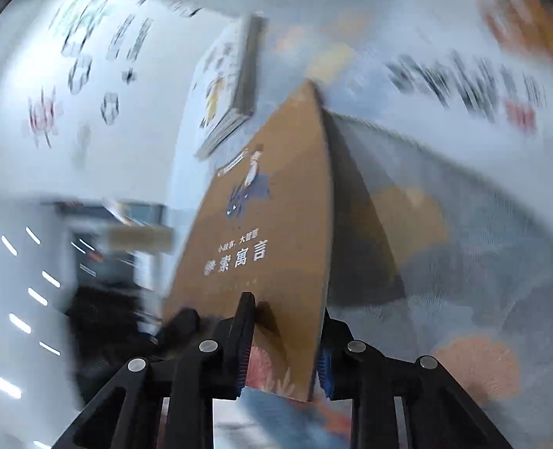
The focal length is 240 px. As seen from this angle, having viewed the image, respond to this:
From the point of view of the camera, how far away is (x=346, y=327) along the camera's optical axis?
90 millimetres

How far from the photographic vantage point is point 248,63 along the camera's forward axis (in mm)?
286

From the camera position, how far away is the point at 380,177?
131 mm

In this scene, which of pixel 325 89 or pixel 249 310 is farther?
pixel 325 89

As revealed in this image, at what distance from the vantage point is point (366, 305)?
130mm

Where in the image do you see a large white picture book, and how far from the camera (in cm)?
[451, 81], 9.0 cm

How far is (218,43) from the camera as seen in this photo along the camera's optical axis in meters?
0.485

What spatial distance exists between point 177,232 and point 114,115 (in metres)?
1.275

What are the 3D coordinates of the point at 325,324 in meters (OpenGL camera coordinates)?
(0.021, -0.042, -0.094)

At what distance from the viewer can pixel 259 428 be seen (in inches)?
8.33

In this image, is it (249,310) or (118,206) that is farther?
(118,206)

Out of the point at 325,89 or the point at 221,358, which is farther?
the point at 325,89

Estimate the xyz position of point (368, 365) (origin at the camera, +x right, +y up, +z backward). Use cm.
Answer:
(3.0, -4.5, -6.4)

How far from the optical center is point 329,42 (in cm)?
16.9

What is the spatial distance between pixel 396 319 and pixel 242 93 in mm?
299

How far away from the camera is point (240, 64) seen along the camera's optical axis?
28.0cm

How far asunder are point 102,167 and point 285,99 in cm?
149.3

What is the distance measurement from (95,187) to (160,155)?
0.479 meters
